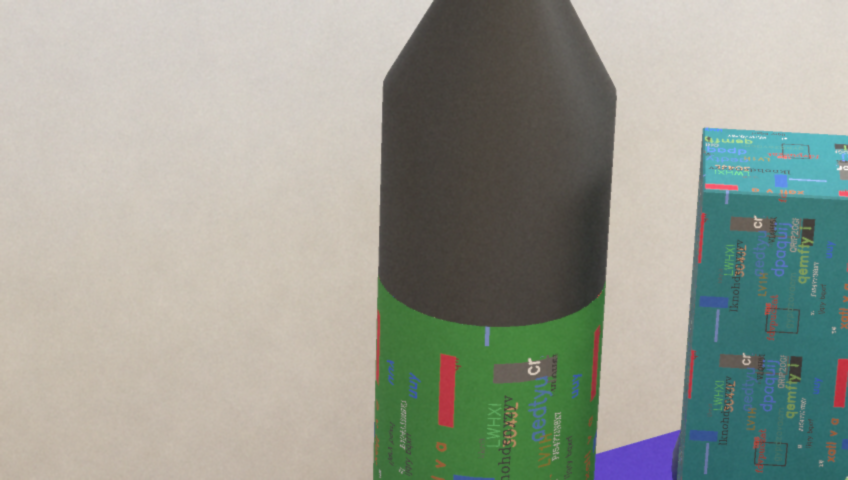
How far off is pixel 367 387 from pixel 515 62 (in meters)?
0.517

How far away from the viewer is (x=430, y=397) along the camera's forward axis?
4.122 ft

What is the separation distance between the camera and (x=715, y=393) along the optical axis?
1246 mm

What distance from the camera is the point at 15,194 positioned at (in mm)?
1534

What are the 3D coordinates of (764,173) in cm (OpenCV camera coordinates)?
(12.6, -2.5, 122.1)

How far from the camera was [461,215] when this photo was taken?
121.6cm

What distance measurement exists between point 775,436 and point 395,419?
146 millimetres

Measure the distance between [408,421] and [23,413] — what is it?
371mm

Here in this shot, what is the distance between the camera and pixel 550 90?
120.4cm

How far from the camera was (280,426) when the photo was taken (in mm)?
1675

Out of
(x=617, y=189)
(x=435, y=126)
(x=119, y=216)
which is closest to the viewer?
(x=435, y=126)

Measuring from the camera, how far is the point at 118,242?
1576mm

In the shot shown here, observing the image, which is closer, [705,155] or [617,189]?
[705,155]

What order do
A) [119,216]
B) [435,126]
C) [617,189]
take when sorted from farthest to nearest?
[617,189] > [119,216] > [435,126]

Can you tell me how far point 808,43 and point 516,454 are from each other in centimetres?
55.3

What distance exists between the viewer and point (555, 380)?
125.4 centimetres

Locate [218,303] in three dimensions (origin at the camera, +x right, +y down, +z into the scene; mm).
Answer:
(-101, 31, 1622)

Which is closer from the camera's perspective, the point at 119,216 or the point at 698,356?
the point at 698,356

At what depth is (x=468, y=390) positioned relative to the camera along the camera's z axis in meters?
1.249

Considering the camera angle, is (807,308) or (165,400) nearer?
(807,308)

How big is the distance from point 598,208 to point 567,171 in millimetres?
30

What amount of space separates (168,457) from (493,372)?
43.4 centimetres

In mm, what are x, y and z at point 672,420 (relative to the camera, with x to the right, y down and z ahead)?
(137, 99, 1818)
